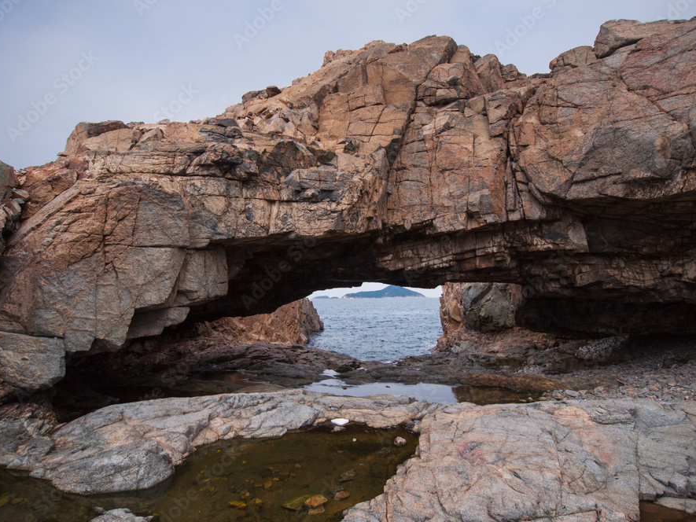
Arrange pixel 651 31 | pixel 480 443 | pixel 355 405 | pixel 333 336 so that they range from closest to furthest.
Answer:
1. pixel 480 443
2. pixel 355 405
3. pixel 651 31
4. pixel 333 336

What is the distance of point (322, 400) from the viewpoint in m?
12.4

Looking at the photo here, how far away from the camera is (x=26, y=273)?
36.4ft

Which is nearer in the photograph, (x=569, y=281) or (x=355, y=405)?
(x=355, y=405)

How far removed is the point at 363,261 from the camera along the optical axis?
1925 centimetres

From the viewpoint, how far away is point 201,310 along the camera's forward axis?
902 inches

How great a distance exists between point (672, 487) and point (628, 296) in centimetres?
1226

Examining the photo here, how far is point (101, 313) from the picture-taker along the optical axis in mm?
11976

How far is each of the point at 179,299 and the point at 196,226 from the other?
2.60 meters

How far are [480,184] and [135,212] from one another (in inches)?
480

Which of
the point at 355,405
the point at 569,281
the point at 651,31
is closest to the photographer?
the point at 355,405

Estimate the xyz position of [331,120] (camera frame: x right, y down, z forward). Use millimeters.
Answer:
(-716, -6209, 18013)

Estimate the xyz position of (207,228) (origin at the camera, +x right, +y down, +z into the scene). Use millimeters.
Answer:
(-4691, -1090, 13727)

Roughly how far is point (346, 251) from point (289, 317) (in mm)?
25054

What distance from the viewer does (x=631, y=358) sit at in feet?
64.8

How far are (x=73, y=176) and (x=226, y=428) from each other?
933cm

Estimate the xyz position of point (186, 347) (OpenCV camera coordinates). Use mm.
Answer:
(-10148, 5484, 25960)

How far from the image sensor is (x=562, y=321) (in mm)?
22951

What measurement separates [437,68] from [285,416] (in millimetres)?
15544

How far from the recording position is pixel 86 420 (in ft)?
35.3

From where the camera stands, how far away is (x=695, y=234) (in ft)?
48.6

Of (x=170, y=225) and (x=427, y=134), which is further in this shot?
(x=427, y=134)
